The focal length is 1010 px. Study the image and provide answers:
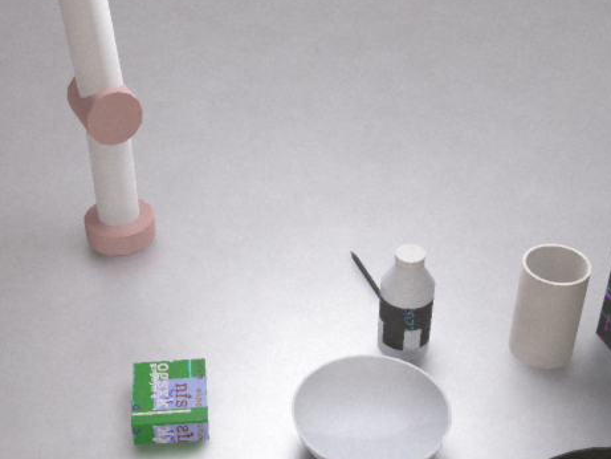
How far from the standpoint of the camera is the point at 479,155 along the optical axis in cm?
141.0

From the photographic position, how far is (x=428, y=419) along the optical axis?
3.239 ft

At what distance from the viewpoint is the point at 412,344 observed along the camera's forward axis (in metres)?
1.067

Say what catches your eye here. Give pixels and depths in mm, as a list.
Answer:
- mug (549, 305): 1024 mm
- bottle (406, 305): 1035 mm

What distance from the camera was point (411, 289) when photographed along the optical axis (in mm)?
1029

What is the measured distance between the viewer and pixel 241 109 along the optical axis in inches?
59.65

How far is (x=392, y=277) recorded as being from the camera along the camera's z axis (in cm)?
103.6

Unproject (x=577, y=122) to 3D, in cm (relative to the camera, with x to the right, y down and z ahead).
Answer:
(38.8, -15.3, 148.1)

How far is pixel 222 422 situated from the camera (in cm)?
100.7

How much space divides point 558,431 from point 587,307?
200 mm

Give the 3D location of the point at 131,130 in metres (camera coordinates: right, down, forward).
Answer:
(-0.198, -0.113, 1.140)

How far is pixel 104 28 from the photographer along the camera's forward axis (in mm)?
1071

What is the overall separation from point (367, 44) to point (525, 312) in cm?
76.0
